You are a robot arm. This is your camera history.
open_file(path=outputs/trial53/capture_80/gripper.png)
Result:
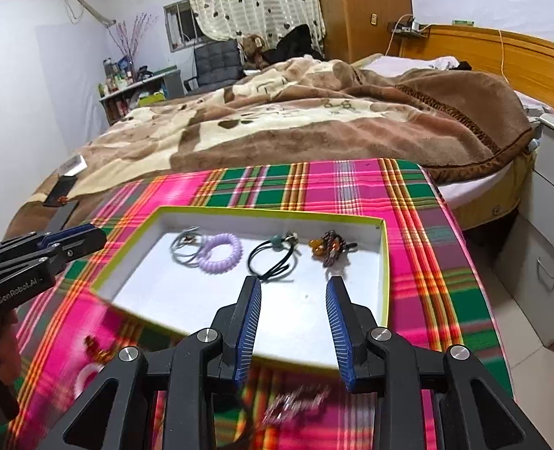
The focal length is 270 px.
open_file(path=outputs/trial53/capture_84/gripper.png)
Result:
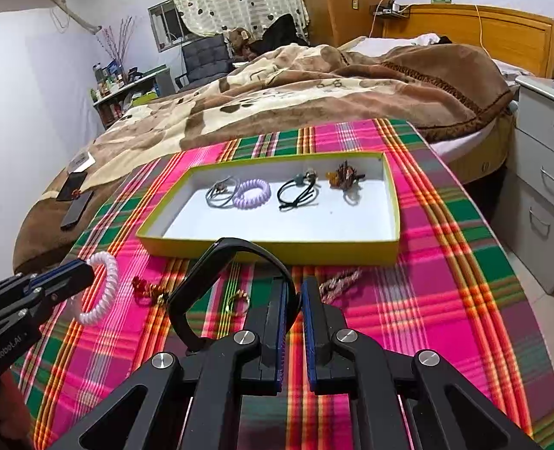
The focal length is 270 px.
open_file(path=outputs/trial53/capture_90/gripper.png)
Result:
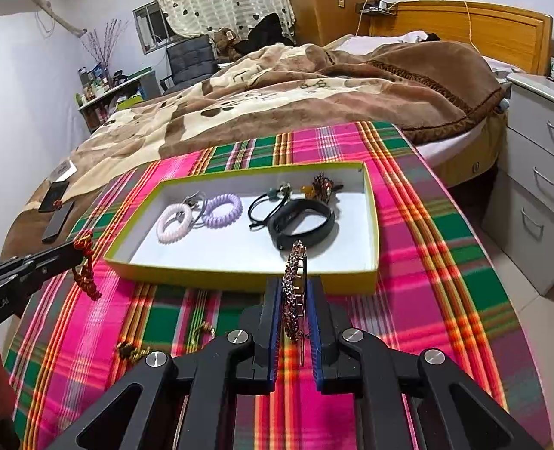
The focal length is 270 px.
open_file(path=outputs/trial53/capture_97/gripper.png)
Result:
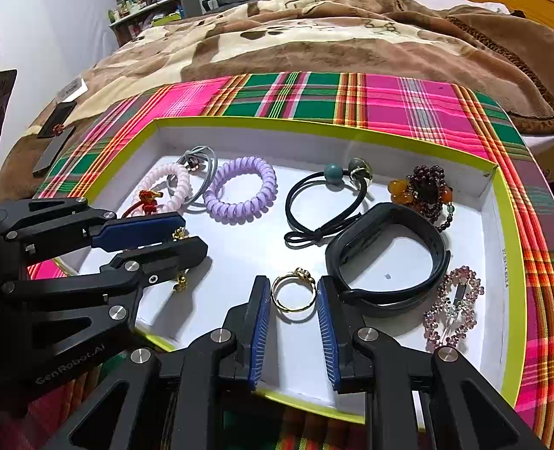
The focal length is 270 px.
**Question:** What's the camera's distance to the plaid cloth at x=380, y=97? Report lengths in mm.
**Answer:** 235

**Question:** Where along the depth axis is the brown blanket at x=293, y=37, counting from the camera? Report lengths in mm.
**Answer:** 541

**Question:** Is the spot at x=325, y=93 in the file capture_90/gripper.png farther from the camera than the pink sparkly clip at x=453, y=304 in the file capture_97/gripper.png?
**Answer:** yes

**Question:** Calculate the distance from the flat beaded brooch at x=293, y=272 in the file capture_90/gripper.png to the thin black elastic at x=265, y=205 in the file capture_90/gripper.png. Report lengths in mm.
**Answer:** 192

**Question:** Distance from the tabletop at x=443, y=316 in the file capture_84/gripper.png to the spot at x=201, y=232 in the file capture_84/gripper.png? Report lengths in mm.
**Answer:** 270

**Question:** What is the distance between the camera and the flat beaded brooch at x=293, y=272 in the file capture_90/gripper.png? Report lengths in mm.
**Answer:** 123

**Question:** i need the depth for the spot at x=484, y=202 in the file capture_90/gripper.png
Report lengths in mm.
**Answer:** 766

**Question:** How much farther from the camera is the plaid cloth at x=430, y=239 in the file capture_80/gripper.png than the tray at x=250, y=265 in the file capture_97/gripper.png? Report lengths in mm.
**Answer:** 106

